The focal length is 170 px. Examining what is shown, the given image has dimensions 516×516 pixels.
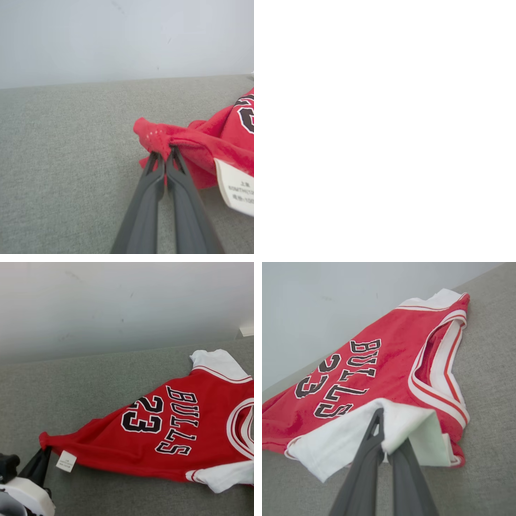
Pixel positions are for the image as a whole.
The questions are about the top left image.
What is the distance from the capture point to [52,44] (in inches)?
19.20

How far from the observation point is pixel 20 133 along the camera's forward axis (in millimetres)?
228

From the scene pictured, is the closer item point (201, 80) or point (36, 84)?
point (201, 80)

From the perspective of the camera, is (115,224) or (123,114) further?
(123,114)

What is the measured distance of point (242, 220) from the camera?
0.441ft

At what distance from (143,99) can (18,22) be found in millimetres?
384

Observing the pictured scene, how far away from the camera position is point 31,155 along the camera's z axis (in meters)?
0.201

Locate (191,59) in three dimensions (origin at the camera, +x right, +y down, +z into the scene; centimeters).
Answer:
(23.3, -24.5, 59.5)

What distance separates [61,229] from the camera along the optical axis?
14.6 centimetres

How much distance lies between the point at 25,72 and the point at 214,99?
504 mm

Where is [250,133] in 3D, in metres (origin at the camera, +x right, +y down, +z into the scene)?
(0.143, 0.008, 0.179)

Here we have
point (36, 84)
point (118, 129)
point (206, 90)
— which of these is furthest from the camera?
point (36, 84)

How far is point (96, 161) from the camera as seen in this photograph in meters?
0.190

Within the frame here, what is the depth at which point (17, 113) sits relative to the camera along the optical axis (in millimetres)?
259

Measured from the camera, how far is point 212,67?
63.4 cm

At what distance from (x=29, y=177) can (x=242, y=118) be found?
0.788 ft

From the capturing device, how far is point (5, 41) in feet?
1.520

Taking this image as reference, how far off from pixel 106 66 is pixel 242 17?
1.613ft

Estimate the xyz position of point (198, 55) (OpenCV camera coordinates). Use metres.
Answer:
(0.257, -0.261, 0.585)

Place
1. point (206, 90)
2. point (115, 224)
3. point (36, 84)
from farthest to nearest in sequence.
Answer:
point (36, 84)
point (206, 90)
point (115, 224)

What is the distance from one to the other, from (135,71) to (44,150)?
1.480 ft

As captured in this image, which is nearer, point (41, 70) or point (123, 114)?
point (123, 114)

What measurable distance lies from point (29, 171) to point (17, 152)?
0.032 m
